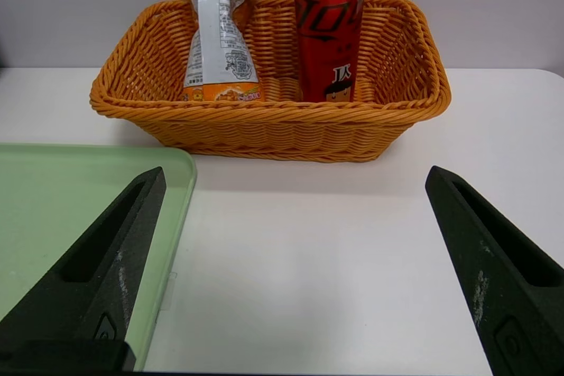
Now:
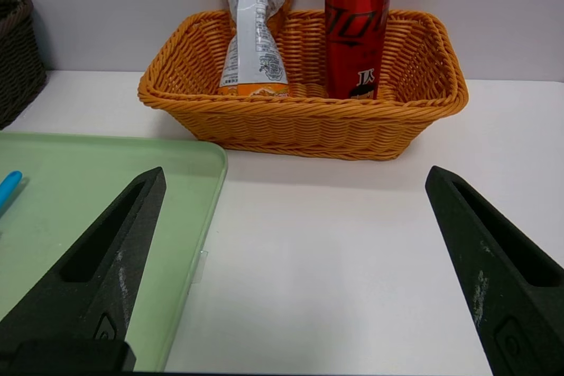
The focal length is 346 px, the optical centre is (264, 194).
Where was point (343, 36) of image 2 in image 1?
[315, 30]
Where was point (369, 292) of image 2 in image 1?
[351, 311]
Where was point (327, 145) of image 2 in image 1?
[303, 148]
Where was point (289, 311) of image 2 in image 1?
[266, 338]
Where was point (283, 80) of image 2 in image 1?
[253, 78]
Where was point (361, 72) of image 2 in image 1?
[337, 68]
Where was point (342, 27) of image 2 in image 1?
[314, 20]
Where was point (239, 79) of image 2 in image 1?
[204, 79]
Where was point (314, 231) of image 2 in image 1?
[292, 245]
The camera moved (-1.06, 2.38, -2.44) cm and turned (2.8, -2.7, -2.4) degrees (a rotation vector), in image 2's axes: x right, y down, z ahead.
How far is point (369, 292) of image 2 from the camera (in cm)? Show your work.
Match in image 1: (351, 311)
Lens distortion: small
Without the rotation = (351, 311) rotated by (-2.8, 2.7, 2.4) degrees = (365, 336)
Disparity in y = 336 - 292 = 44 px
Pixels from centre = 336 - 194 = 142 px
Depth = (focal length * move down - pixels from centre * move ahead) / disparity = (346 * 2.38 - 142 * (-2.44)) / 44 = (823.48 - (-346.48)) / 44 = 1169.96 / 44 = 26.6 cm
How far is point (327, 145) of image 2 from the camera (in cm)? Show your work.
Match in image 1: (303, 148)
Lens distortion: small
Without the rotation = (303, 148) rotated by (-2.8, 2.7, 2.4) degrees = (321, 167)
Disparity in y = 167 - 145 = 22 px
Pixels from centre = 167 - 194 = -27 px
Depth = (focal length * move down - pixels from centre * move ahead) / disparity = (346 * 2.38 - (-27) * (-2.44)) / 22 = (823.48 - 65.88) / 22 = 757.6 / 22 = 34.4 cm
